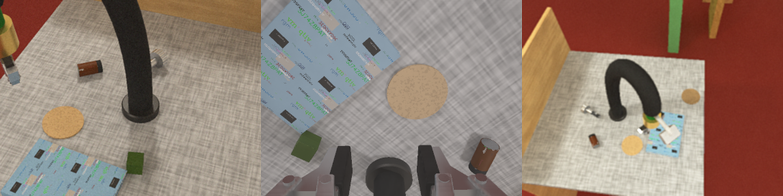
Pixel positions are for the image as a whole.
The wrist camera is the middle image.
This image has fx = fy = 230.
The battery @ (x=483, y=156) sits deeper in the scene than point (x=286, y=23), by one hundred three millimetres.
The block @ (x=306, y=146) appears at a camera distance of three hundred seventy-seven millimetres.
Point (x=442, y=92) sits deeper in the scene than the book @ (x=314, y=53), by forty-nine millimetres.
